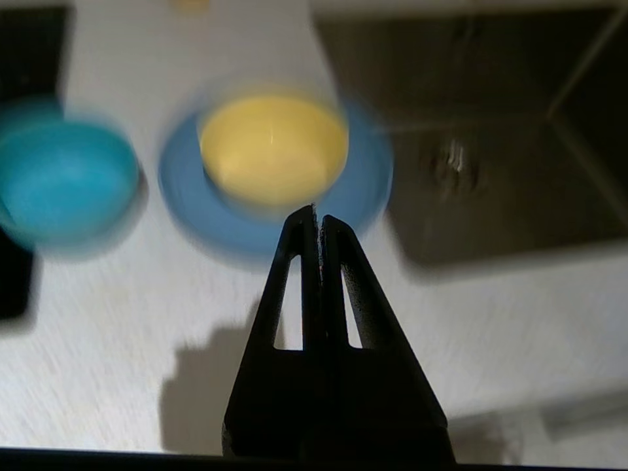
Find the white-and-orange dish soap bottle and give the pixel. I can't tell, because I don't see any white-and-orange dish soap bottle.
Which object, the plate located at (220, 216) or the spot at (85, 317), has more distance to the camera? the plate located at (220, 216)
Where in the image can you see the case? I can't find the case in this picture.
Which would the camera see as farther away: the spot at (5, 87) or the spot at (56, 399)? the spot at (5, 87)
